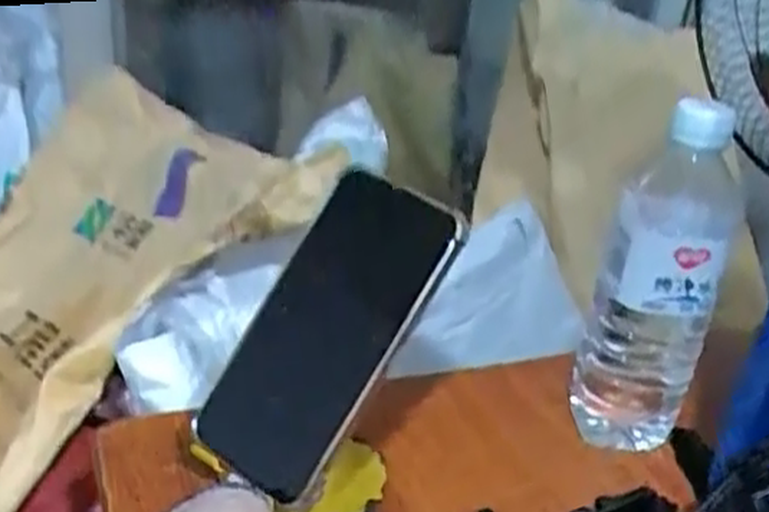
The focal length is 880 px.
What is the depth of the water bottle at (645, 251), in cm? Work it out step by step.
Edges: (712, 99), (609, 448)
True size: about 21.6 cm
Apparent size = sqrt((712 - 609)^2 + (448 - 99)^2) = 364 px
Distance from the camera = focal length * true size / apparent size = 880 * 21.6 / 364 = 52.2 cm
